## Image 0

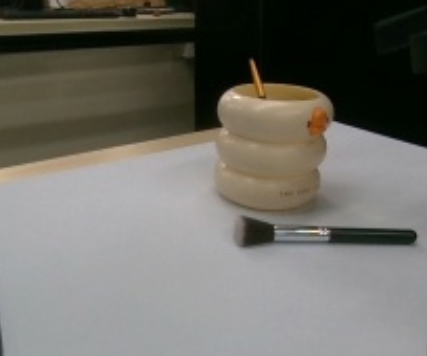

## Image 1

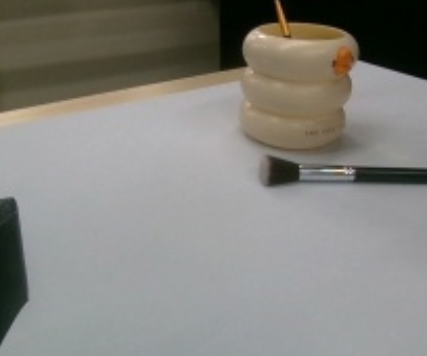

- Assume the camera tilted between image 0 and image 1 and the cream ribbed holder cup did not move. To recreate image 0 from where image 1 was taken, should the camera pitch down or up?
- up
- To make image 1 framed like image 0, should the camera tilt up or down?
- up
